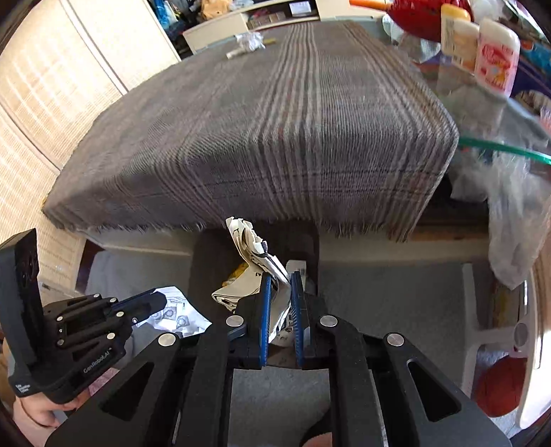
> depth from camera for point (352, 114)
In cm, please.
15.0 cm
> what is distance of point (174, 220) to the camera
In cm, please.
31.8 cm
> I need to know which is nearer the camera, point (379, 276) or point (347, 48).
point (347, 48)
> How far apart are point (436, 250) and point (174, 220) in real space, point to point (cm)?
52.8 cm
